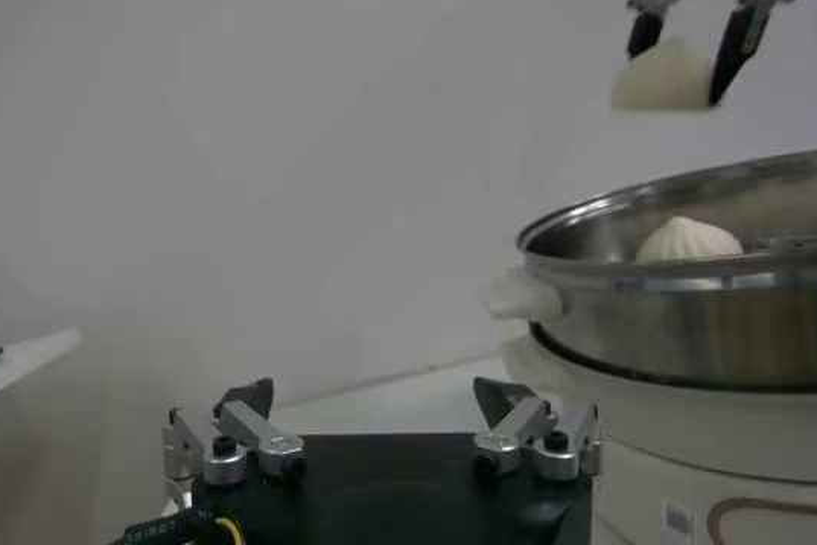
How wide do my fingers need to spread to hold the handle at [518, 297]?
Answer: 5.6cm
